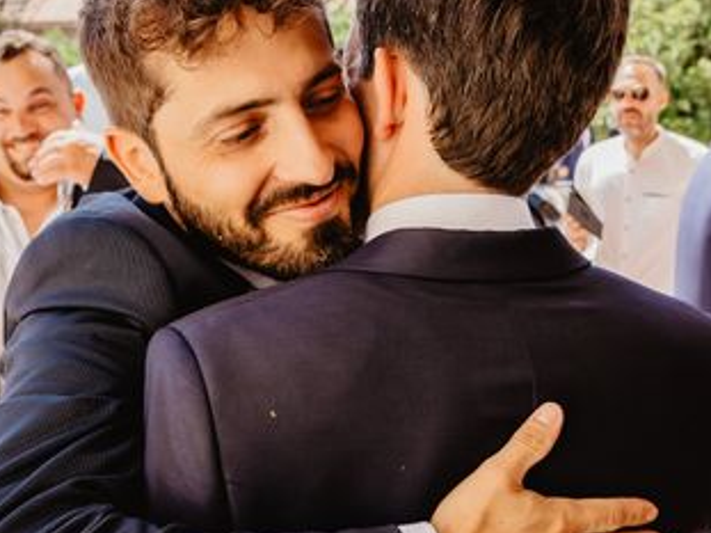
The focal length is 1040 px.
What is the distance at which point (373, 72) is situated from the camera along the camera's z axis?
1.26 metres

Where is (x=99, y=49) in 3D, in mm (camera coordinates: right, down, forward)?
(-339, -287, 1373)

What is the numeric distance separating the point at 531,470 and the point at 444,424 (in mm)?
129

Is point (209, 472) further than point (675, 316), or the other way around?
point (675, 316)

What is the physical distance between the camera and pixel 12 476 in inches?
39.8

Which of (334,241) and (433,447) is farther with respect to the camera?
(334,241)

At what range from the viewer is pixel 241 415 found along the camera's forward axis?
1032 millimetres

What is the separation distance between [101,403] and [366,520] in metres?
0.31

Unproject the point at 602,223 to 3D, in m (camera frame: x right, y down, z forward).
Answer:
(1.68, -0.29, 7.18)

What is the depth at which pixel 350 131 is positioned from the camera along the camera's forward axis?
136 cm

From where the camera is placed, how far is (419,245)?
3.82 ft

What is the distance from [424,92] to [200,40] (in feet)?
0.97

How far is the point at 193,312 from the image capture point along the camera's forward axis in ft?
3.87

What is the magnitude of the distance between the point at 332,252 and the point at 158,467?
41 cm

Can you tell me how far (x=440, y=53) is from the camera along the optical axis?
1.19 meters

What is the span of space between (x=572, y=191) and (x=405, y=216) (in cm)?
621

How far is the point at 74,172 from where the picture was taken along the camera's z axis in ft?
11.0

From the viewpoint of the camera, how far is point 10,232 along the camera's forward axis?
11.5 ft

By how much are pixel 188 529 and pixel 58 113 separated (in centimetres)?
303

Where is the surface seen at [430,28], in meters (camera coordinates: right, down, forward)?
(0.08, -0.27, 1.19)
